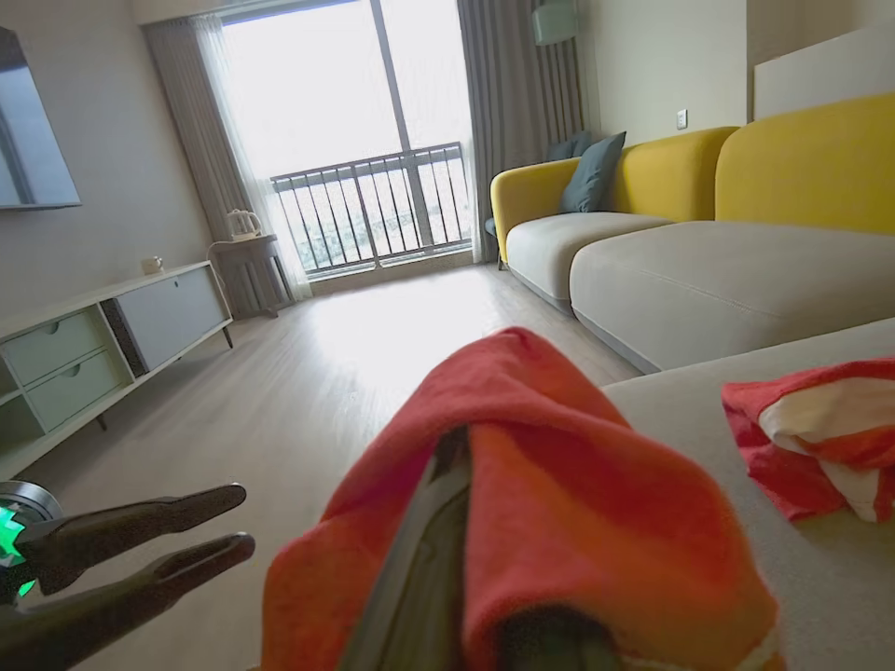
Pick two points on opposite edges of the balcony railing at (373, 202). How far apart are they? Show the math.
Actual size ≈ 80.8 cm
Edges: (365, 159), (385, 264)
Size in the image = sqrt((385 - 365)^2 + (264 - 159)^2) = 107 px
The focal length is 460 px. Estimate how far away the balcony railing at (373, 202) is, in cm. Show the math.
Distance = focal length * actual size / size in the image = 460 * 80.8 / 107 = 347.4 cm
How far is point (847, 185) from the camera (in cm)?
110.0
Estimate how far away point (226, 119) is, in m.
2.980
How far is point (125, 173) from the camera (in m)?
2.334
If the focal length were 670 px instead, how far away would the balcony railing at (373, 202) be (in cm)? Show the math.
Distance = focal length * actual size / size in the image = 670 * 80.8 / 107 = 505.9 cm
